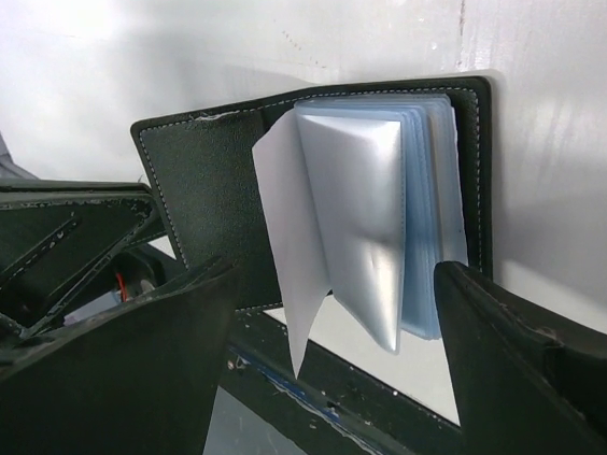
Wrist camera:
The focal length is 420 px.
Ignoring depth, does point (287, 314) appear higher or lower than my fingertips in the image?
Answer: lower
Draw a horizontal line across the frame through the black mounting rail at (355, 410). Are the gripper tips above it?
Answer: yes
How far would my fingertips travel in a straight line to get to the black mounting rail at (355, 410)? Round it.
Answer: around 0.16 m
